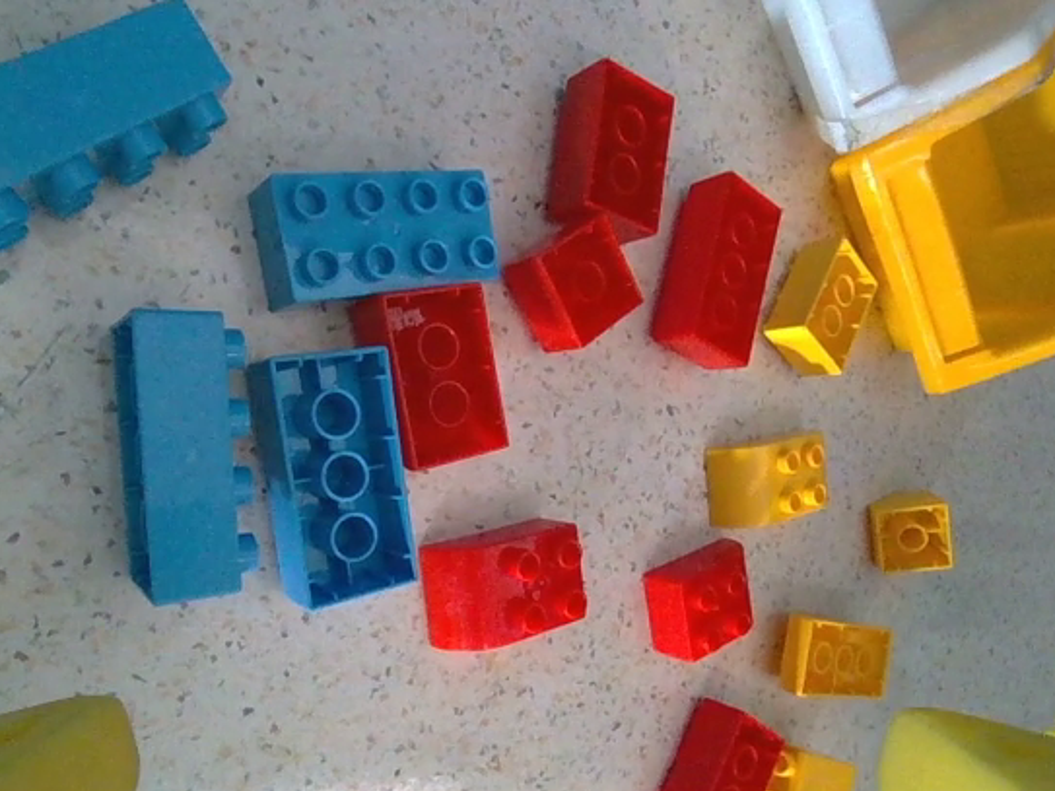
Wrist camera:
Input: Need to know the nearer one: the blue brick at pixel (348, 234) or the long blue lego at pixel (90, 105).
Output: The long blue lego sits closer.
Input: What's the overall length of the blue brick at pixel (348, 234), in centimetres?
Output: I'd guess 6.5 cm.
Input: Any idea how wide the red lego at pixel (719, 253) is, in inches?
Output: roughly 1.5 in
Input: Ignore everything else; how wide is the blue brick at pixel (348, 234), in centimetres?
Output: Probably around 3.0 cm.
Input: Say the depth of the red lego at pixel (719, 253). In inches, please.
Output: 10.6 in or so.
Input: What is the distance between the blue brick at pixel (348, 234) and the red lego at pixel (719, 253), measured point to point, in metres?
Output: My estimate is 0.139 m.
